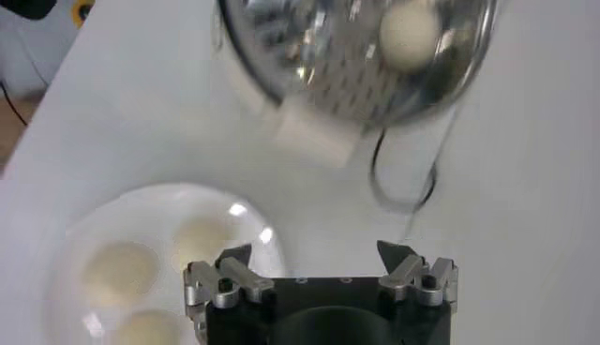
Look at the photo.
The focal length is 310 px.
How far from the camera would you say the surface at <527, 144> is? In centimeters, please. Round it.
63 cm.
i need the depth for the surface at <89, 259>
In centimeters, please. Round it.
40 cm.
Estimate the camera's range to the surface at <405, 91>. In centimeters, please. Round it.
38 cm.
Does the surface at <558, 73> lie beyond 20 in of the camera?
Yes.
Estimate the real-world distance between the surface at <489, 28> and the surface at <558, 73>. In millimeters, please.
447 mm.
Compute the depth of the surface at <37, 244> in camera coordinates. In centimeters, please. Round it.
38 cm.
